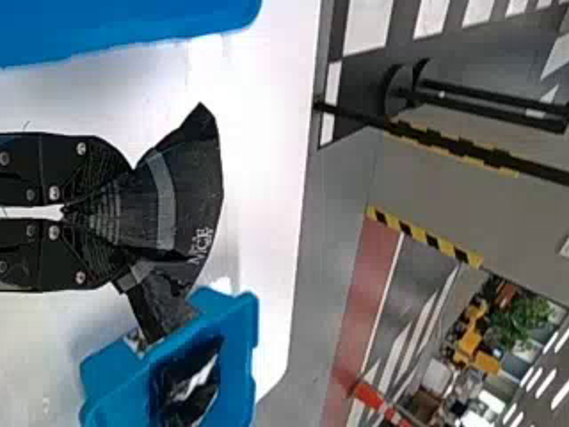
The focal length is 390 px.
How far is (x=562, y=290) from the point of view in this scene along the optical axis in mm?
2197

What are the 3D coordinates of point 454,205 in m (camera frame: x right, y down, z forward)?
(1.018, -0.049, 2.423)

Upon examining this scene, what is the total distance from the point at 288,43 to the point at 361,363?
4.67 metres

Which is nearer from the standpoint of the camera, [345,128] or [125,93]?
[125,93]

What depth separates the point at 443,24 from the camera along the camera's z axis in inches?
101.48

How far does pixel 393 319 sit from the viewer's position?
4.81 m

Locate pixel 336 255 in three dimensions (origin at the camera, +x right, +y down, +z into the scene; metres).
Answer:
(0.369, 0.302, 2.827)

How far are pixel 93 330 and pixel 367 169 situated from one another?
7.736ft

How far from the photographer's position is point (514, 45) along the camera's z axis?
13.117 feet

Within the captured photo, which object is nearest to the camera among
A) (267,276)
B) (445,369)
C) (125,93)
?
(125,93)

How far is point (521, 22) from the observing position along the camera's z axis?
3883 mm

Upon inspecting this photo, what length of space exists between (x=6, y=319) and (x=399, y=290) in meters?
4.50

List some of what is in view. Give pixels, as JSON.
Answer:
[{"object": "black packet", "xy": [175, 205]}]

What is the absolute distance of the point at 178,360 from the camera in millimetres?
493

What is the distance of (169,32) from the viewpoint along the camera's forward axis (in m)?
0.26

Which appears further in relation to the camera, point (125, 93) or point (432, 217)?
point (432, 217)

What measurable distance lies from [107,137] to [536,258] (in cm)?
245.0

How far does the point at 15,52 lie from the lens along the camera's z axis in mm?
190
